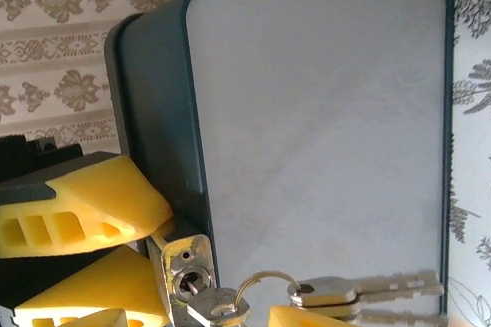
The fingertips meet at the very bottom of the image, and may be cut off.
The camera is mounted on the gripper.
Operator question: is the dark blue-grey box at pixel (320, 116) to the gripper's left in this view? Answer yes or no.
No

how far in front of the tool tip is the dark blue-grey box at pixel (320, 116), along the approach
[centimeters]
6.2 cm

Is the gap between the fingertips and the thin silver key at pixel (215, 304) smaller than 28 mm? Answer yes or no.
Yes

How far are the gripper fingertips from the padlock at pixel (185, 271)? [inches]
0.8 in

